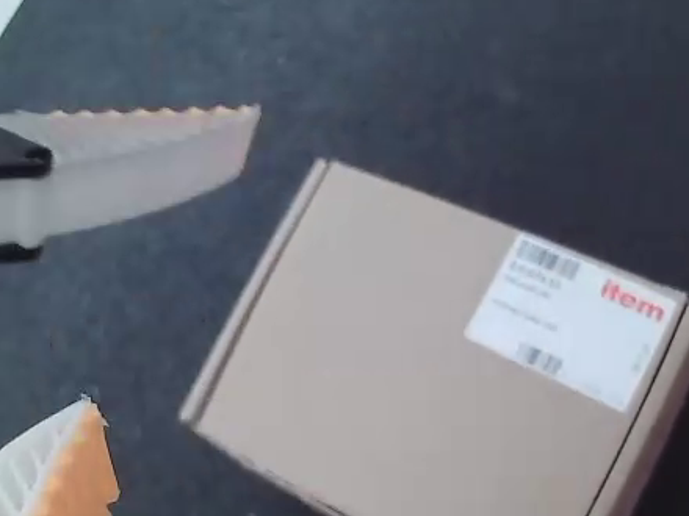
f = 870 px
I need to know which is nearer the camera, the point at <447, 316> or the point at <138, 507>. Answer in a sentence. Of the point at <447, 316> and the point at <138, 507>, the lower depth value goes to the point at <447, 316>.
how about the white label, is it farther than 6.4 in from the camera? Yes
